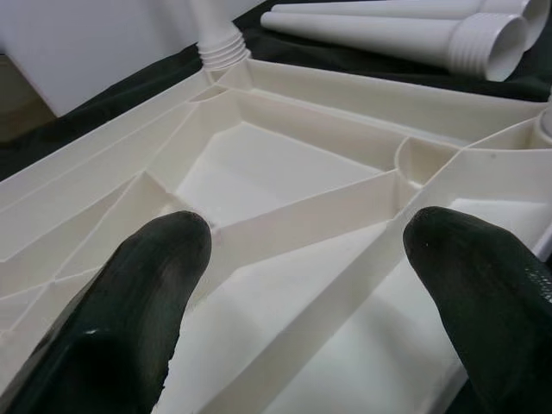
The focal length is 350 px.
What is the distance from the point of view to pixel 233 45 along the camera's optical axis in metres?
0.34

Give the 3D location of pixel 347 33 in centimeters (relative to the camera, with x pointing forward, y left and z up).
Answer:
(35.2, -6.8, 17.3)

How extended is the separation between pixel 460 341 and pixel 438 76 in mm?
250

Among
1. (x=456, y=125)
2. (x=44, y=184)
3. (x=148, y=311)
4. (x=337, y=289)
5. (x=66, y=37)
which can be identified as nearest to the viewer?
(x=148, y=311)

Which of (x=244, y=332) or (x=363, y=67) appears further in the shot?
(x=363, y=67)

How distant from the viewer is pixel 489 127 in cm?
19.8

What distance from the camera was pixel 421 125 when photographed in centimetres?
23.1

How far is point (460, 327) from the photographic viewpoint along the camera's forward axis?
7.8 centimetres

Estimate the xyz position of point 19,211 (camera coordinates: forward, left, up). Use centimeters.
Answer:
(24.9, 18.5, -0.4)

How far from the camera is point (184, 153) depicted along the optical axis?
0.919ft

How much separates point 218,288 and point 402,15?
1.045 feet

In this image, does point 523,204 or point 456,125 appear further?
point 456,125

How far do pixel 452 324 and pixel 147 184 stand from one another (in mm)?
217

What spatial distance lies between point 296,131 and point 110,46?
1.167 feet

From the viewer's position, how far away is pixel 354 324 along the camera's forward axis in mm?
138

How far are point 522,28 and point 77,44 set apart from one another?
490mm

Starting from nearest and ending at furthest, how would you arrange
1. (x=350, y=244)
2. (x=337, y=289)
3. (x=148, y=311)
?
(x=148, y=311), (x=337, y=289), (x=350, y=244)

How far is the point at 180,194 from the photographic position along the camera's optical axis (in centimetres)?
25.6

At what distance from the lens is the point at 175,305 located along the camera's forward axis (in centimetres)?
7.8

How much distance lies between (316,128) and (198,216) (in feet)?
0.57

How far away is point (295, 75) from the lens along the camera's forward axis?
1.000 feet

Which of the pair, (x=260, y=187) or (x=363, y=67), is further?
(x=363, y=67)

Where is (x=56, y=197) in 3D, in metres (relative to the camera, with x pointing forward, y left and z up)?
(0.257, 0.164, 0.006)
